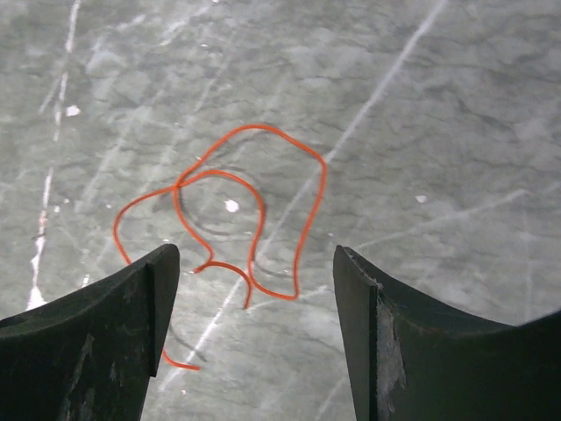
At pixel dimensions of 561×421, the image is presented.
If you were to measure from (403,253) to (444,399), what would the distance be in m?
0.14

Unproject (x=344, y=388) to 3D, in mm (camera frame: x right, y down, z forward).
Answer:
(34, 96, 206)

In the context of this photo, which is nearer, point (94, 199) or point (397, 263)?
point (397, 263)

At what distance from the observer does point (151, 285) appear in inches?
4.61

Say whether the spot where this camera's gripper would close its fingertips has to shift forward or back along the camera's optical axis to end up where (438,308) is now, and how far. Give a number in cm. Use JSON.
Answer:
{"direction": "back", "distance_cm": 6.5}

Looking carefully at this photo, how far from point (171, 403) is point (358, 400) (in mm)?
156

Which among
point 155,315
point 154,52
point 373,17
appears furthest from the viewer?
point 154,52

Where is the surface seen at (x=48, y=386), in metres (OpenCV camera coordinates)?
(-0.039, 0.030, 0.062)

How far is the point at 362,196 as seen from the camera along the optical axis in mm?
195

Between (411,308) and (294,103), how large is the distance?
139 mm

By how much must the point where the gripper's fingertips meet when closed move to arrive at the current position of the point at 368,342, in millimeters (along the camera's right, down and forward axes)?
(33, 16, -50)

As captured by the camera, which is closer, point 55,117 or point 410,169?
point 410,169

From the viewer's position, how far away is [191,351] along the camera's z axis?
0.22 metres

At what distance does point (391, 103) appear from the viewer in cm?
18.9

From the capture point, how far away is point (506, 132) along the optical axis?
0.18m

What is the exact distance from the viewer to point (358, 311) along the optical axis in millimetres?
109

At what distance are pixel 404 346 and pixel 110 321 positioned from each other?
0.07 metres

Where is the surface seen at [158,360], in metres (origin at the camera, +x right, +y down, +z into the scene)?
(-0.041, 0.049, 0.124)

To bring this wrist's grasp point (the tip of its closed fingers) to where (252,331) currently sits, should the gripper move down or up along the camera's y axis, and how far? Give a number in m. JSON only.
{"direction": "down", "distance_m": 0.050}

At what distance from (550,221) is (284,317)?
5.46 inches

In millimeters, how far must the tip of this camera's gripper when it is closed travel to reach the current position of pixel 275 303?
68

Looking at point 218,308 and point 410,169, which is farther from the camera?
point 218,308

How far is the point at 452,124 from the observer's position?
0.607ft

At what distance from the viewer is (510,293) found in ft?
0.61

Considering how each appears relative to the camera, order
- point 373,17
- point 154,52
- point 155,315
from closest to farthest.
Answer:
1. point 155,315
2. point 373,17
3. point 154,52

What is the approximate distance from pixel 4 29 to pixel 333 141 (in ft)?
0.69

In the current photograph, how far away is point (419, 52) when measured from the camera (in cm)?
18.5
